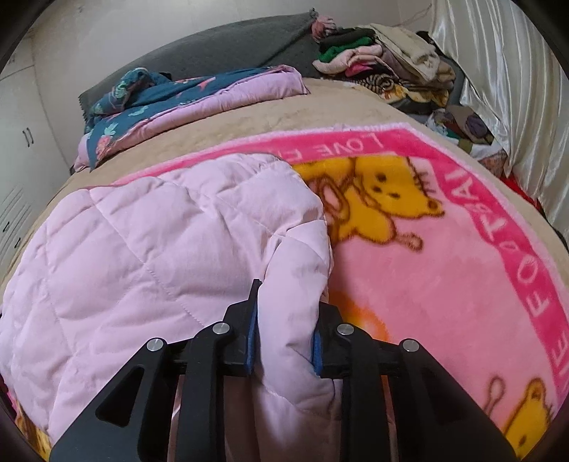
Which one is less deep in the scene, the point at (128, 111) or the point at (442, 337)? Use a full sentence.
Measured from the camera, the closer of the point at (128, 111) and the point at (442, 337) is the point at (442, 337).

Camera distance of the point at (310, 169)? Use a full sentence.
The distance from the camera to the point at (310, 169) is 0.287 metres.

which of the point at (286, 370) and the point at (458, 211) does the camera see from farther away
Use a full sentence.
Depth comparison of the point at (286, 370) and the point at (458, 211): the farther is the point at (458, 211).

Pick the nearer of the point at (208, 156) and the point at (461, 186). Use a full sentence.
Between the point at (461, 186) and the point at (208, 156), the nearer to the camera turns out to be the point at (461, 186).

